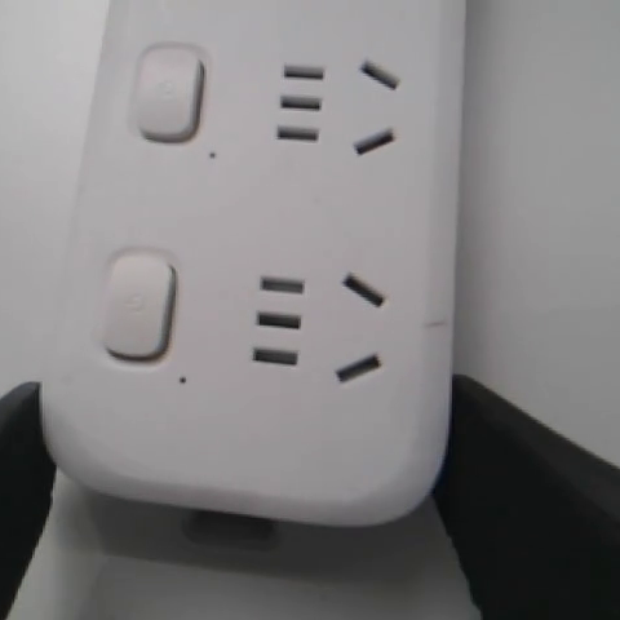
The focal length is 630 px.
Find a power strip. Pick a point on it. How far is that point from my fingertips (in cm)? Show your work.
Where the fingertips would meet: at (245, 450), depth ≈ 12.0 cm
Power strip: at (252, 361), depth ≈ 10.8 cm
Ahead = object depth - fingertip depth = 10.8 - 12.0 = -1.2 cm
Right of the fingertips ≈ 0.1 cm
Down from the fingertips ≈ -1.8 cm
Total distance = sqrt(ahead^2 + right^2 + down^2) = sqrt((-1.2)^2 + 0.1^2 + (-1.8)^2) = 2.2 cm
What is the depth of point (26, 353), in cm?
14.3
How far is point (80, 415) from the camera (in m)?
0.11
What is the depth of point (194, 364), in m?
0.11
